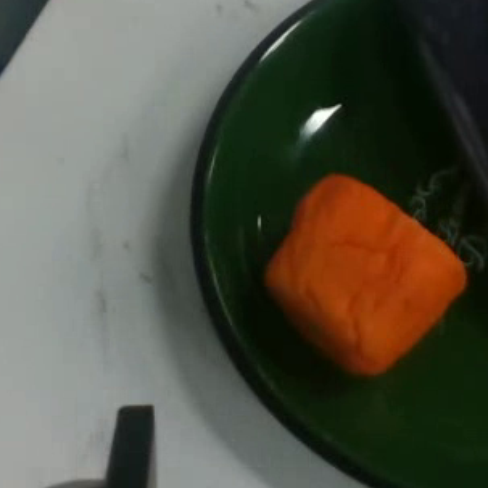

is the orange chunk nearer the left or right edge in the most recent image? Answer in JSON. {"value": "right"}
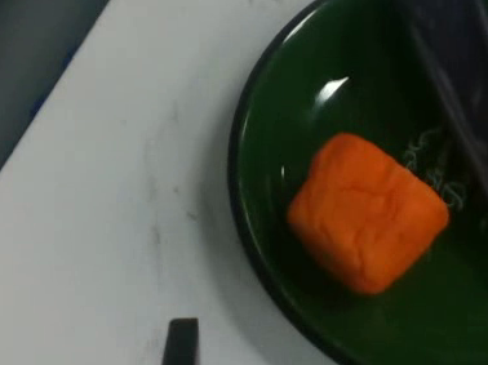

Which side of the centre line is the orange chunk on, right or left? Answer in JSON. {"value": "right"}
